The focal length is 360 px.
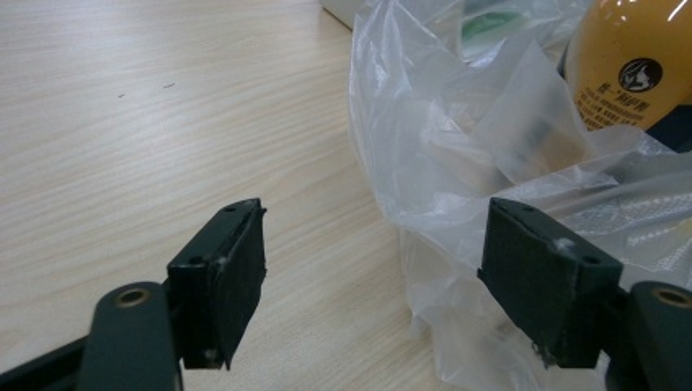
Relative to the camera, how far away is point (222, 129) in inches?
9.51

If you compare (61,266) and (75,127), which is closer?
(61,266)

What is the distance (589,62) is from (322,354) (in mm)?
152

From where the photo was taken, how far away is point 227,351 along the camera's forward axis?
0.235 feet

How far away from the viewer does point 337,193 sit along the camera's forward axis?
0.22 metres

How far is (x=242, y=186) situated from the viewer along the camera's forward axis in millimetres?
211

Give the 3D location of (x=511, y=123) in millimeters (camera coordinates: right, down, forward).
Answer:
(68, -30, 145)

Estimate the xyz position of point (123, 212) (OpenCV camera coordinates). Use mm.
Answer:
(-120, 9, 189)

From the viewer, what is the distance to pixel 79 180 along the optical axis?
20.0cm

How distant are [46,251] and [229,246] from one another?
15.3 cm

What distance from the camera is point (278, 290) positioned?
171 millimetres

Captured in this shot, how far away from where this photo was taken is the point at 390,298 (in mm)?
175

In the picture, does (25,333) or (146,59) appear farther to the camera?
(146,59)

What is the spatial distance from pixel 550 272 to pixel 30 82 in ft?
1.11

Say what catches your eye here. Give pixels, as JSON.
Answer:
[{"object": "film", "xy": [457, 163]}]

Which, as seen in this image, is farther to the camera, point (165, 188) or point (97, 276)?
point (165, 188)

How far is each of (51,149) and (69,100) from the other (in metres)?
0.05

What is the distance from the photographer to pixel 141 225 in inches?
7.28
